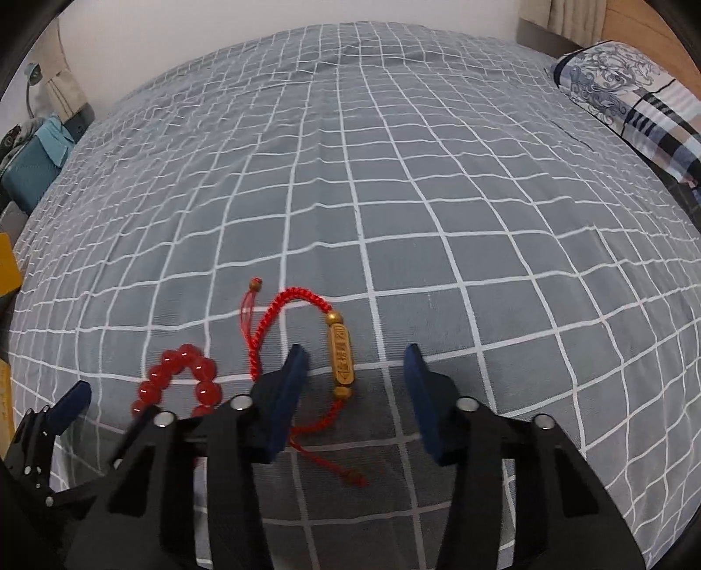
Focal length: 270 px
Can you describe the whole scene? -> Two red bracelets, one beaded and one braided with a gold-coloured piece, lie on a grey cover with a white grid pattern. The dark fingers of a gripper reach in from the bottom of the view. A patterned pillow is at the upper right, and a pale wall and some curtains are in the background.
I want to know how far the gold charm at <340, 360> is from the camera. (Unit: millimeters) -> 118 mm.
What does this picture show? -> A black gripper is held over a grey and white checked bed cover with two red bracelets lying on it.
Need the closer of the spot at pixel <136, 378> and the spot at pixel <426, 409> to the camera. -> The spot at pixel <426, 409>.
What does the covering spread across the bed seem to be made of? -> Woven fabric
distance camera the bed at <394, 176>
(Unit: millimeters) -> 205 mm.
